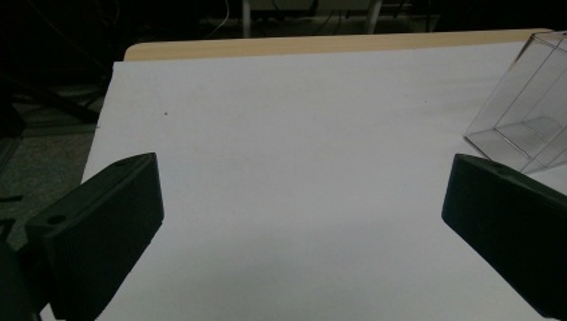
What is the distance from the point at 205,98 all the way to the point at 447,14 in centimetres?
141.4

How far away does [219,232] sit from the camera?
20.0 centimetres

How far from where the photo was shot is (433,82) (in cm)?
36.3

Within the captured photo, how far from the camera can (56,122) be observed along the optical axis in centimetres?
119.6

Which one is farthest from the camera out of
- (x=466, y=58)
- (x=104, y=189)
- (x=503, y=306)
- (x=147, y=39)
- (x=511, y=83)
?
(x=147, y=39)

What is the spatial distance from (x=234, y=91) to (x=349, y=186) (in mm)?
166

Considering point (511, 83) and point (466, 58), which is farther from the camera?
point (466, 58)

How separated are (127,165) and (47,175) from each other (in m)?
1.228

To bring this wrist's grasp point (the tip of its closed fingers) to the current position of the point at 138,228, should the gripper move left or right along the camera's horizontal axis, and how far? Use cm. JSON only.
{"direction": "left", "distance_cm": 4.8}

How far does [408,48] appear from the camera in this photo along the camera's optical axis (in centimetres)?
46.3

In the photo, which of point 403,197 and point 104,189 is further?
point 403,197

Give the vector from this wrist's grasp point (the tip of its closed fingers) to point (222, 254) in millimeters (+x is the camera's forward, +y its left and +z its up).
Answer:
(76, 49, -54)

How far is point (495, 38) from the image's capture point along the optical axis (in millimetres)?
518

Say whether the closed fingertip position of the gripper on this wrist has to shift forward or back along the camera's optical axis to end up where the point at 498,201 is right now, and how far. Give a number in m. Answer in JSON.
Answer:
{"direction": "back", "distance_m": 0.037}

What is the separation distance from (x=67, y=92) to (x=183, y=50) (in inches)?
48.34

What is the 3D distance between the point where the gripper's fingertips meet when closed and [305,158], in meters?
0.143

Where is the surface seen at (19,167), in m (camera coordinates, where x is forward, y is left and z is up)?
(1.031, 0.946, -0.025)

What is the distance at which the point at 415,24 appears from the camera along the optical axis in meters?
2.060

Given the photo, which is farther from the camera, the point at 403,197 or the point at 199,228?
the point at 403,197

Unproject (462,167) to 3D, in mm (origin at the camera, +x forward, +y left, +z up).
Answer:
(88, -54, -2)

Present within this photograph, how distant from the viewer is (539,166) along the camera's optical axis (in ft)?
0.803

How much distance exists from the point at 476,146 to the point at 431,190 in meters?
0.085

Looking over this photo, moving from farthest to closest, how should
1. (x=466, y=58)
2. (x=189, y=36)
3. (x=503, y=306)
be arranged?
1. (x=189, y=36)
2. (x=466, y=58)
3. (x=503, y=306)

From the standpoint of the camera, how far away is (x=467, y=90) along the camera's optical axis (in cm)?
35.5

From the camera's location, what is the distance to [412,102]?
329 mm

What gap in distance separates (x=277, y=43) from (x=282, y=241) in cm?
34.0

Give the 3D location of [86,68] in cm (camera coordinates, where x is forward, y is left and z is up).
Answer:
(123.8, 84.9, 39.6)
